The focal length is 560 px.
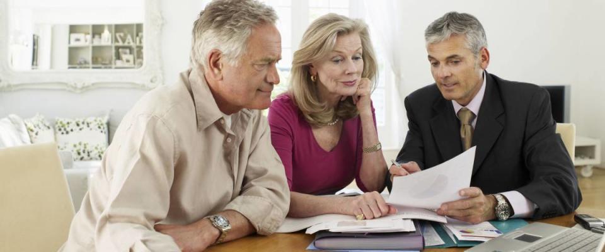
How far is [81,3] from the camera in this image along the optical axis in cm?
603

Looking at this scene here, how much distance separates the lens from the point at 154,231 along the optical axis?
3.60ft

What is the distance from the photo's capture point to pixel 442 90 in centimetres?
189

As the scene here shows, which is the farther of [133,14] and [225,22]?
[133,14]

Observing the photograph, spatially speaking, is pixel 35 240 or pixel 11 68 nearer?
pixel 35 240

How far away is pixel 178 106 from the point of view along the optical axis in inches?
48.5

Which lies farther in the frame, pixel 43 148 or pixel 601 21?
pixel 601 21

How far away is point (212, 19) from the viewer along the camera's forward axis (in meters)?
1.30

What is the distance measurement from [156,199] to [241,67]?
38 centimetres

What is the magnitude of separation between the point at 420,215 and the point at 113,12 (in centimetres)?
544

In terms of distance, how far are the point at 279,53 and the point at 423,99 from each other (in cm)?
79

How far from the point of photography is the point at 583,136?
6.16 m

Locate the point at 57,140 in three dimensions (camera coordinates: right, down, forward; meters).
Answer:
(-2.43, 0.14, 5.53)

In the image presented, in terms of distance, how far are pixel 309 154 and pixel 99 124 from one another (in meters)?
4.12

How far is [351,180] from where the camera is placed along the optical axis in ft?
7.13

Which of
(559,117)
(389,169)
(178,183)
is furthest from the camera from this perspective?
(559,117)

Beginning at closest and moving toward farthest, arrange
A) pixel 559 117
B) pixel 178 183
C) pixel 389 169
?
pixel 178 183 < pixel 389 169 < pixel 559 117

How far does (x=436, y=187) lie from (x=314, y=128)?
0.76 meters

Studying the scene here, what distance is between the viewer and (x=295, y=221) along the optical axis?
148 cm

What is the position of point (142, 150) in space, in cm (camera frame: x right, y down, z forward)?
(-33, 5, 113)

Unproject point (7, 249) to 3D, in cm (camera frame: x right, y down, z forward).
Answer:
(-72, 30, 136)

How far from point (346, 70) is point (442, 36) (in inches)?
13.6

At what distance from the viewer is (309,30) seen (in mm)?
1980
